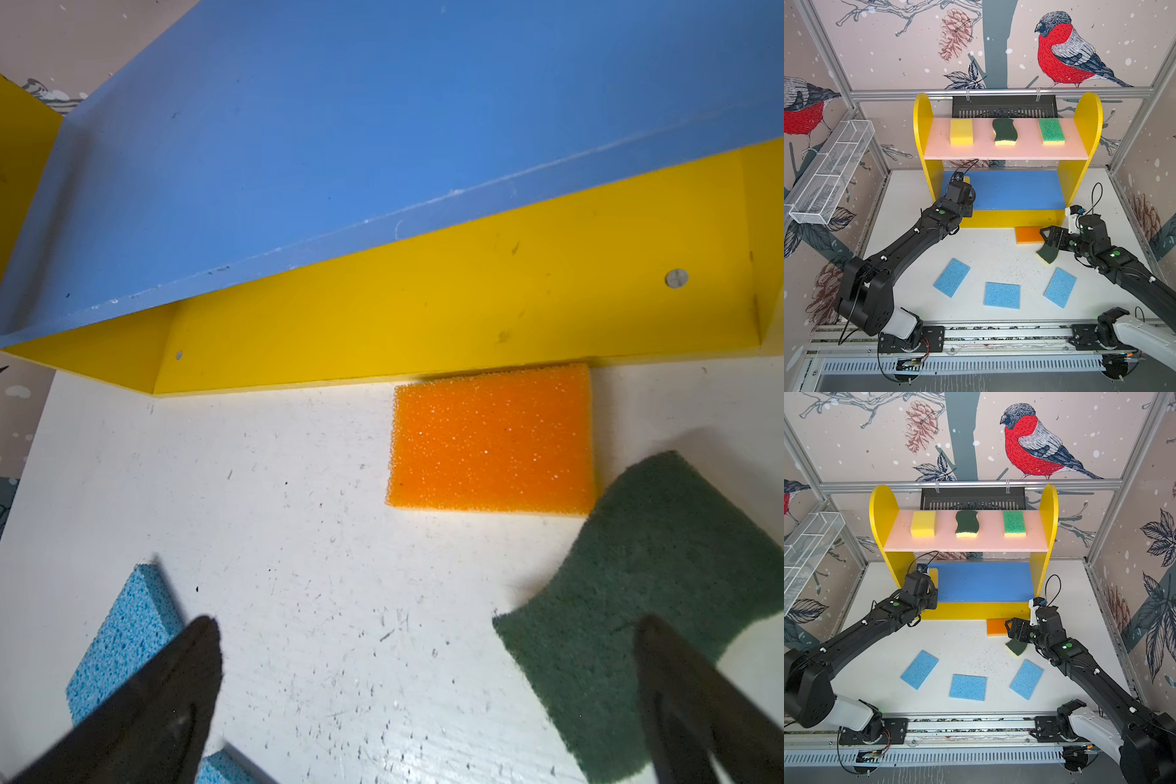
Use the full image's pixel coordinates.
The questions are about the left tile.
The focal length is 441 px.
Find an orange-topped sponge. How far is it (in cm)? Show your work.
Location: (492, 441)
Edge pixels: (392, 433), (591, 440)
Size in pixels = √((591 - 392)² + (440 - 433)²) = 199 px
Physical size ≈ 11.3 cm
Distance = focal length × physical size / size in pixels = 441 × 11.3 / 199 = 25.0 cm
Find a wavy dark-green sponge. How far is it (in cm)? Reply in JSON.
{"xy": [657, 577], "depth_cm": 17.7}
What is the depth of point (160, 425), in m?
0.44
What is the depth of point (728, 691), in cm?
7.2
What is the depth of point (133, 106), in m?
0.30
